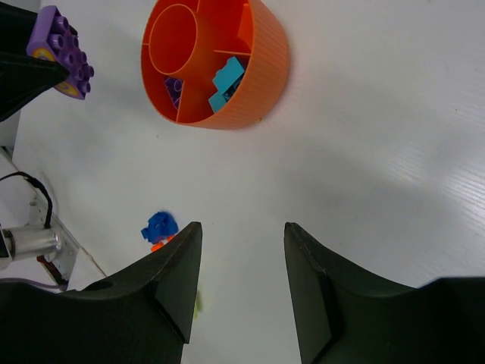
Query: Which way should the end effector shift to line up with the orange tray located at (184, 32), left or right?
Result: It's left for the orange tray located at (184, 32).
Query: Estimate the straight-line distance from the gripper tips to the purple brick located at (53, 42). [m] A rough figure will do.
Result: The fingertips are 0.18m from the purple brick located at (53, 42).
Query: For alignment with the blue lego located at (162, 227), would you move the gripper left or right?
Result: Left, I think.
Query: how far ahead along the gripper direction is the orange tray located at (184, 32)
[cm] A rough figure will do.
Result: About 23cm.
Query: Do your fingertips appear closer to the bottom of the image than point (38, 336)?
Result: No.
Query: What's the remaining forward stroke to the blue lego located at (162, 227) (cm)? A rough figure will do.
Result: About 16cm, forward only.
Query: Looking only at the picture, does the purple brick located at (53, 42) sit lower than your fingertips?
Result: No.
